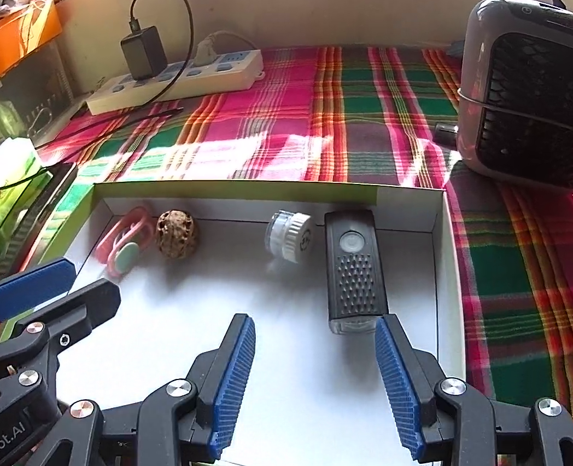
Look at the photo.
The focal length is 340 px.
- I need to know which of the point at (403, 236) and the point at (293, 380) is farther from the camera.
- The point at (403, 236).
- For this photo, is the point at (441, 17) or the point at (282, 214) closer to the camera?
- The point at (282, 214).
- Work out how far the point at (199, 428) is from the camera's viewpoint. A rough figure will do. Spell it out.
- Three inches.
- What depth does the camera see the point at (244, 109) at? A rough figure will do. Spell it out.
- Thirteen inches.
- Let me know the depth of the point at (310, 197). A rough figure will do. Spell it out.
- Seven inches.
